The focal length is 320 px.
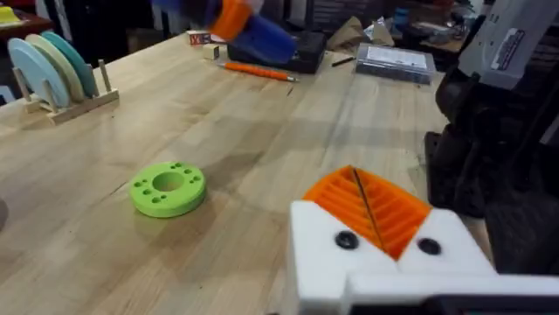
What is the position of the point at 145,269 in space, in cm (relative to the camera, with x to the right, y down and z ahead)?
(-13.1, 10.8, 31.5)

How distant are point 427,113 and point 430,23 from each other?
3.384 ft

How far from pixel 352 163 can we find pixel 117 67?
575mm

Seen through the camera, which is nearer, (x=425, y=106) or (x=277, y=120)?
(x=277, y=120)

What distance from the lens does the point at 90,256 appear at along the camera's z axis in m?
0.322

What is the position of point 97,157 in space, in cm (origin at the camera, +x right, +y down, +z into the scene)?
(-25.7, -0.5, 45.4)

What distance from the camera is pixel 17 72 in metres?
0.511

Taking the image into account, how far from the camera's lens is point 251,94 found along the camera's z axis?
0.666 metres

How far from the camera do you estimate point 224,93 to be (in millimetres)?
661

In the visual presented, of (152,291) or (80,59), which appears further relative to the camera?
(80,59)

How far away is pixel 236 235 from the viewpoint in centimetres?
35.9

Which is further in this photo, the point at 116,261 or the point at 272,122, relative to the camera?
the point at 272,122

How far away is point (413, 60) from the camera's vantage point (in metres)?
0.847

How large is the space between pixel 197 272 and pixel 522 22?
41.2 cm

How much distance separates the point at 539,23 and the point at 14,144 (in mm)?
668

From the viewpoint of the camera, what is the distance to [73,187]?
401 mm

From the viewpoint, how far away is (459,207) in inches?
16.00

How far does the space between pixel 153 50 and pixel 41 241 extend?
2.078 feet

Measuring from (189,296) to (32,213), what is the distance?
21.9cm

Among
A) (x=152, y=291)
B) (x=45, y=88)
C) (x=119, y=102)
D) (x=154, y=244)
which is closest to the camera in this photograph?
(x=152, y=291)

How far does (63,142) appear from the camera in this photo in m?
0.477

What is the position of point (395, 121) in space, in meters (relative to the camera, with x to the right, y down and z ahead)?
(0.229, -0.077, 0.617)

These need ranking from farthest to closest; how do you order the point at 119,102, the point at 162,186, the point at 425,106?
the point at 425,106 → the point at 119,102 → the point at 162,186
